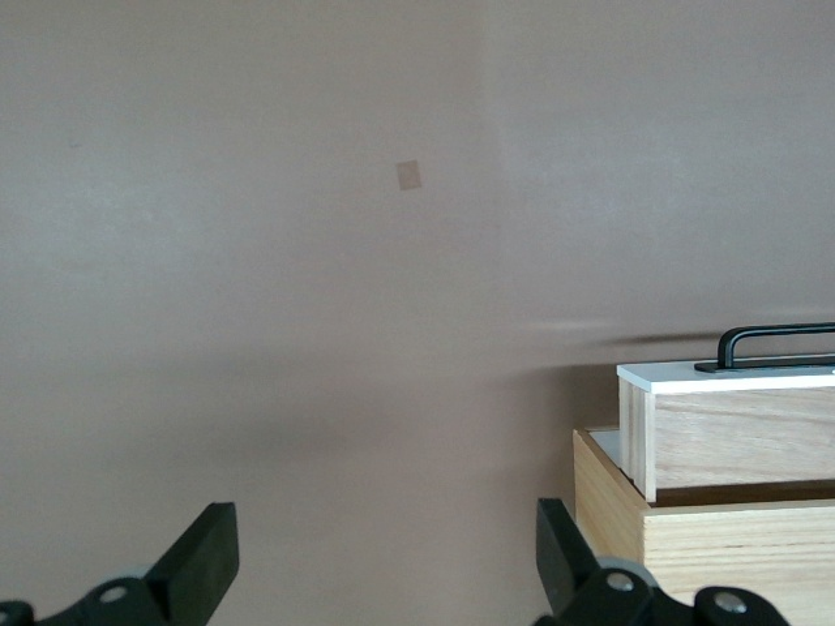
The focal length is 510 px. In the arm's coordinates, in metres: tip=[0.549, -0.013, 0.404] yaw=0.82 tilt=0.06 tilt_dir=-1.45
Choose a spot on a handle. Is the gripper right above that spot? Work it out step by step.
Handle: at (735, 335)
Where the gripper would land: (426, 326)
Offset right in the picture ≈ 0.257 m
Offset up in the picture ≈ 0.012 m
Picture right, in the arm's axes = (cos(yaw), sin(yaw)) = (cos(0.82), sin(0.82)) = (0.682, 0.731)
Picture up, in the arm's axes = (-sin(yaw), cos(yaw)) = (-0.731, 0.682)
Move = offset right · picture right + offset up · picture up = 0.257 · (0.682, 0.731) + 0.012 · (-0.731, 0.682) = (0.167, 0.196) m
Goal = tip + move = (0.549, -0.013) + (0.167, 0.196) = (0.716, 0.183) m
Distance to move = √(0.167² + 0.196²) = 0.257 m
Lined up (within 0.02 m)? 0.257 ≥ 0.02, so no
